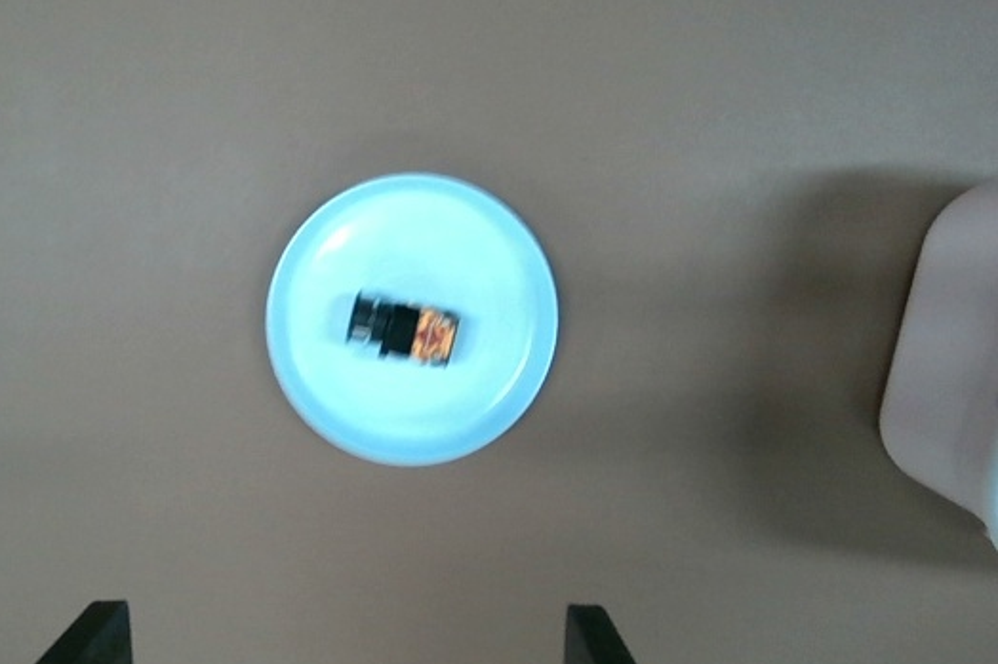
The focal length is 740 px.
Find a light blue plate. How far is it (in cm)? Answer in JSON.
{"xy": [412, 238], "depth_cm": 47.1}
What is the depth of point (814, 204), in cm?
47.0
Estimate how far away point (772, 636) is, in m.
0.521
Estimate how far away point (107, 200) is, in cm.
48.4
